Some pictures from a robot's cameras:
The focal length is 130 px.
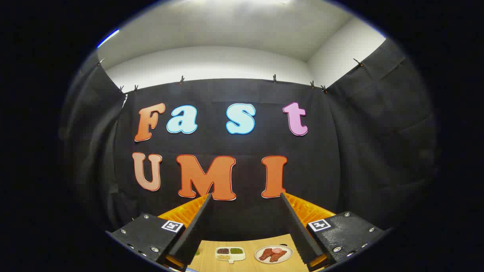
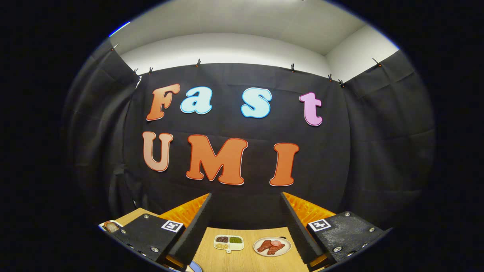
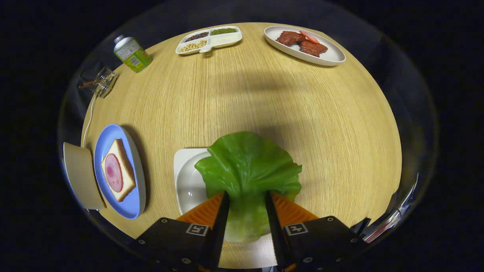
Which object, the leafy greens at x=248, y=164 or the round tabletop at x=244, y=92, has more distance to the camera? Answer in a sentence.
It's the round tabletop.
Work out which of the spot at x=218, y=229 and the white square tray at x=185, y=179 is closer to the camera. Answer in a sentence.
I'd say the spot at x=218, y=229.
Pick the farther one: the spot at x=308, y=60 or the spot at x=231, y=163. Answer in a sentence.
That would be the spot at x=308, y=60.
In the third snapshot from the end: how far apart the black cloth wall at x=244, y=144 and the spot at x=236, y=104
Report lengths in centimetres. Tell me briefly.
Roughly 31.4 centimeters in a straight line.
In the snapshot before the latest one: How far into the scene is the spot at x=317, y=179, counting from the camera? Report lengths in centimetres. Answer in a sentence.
It's 70.2 centimeters away.
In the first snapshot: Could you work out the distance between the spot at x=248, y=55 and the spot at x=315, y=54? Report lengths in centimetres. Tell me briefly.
Roughly 129.0 centimeters.
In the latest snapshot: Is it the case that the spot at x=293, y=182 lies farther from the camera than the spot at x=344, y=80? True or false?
false
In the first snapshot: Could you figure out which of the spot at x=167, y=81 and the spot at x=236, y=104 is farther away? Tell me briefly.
Farther: the spot at x=167, y=81
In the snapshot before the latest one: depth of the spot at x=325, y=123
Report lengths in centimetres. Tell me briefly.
Somewhere near 76.9 centimeters.
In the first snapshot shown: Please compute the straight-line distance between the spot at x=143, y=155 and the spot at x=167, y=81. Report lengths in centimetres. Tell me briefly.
115.1 centimeters or so.
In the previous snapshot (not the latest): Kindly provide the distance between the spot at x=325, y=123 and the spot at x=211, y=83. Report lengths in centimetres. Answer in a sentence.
They're about 85.8 centimeters apart.
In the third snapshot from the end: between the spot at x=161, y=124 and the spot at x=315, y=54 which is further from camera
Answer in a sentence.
The spot at x=315, y=54 sits farther back.
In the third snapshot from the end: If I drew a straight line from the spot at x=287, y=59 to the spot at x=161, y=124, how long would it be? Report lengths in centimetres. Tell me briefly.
Estimated: 226.1 centimeters.
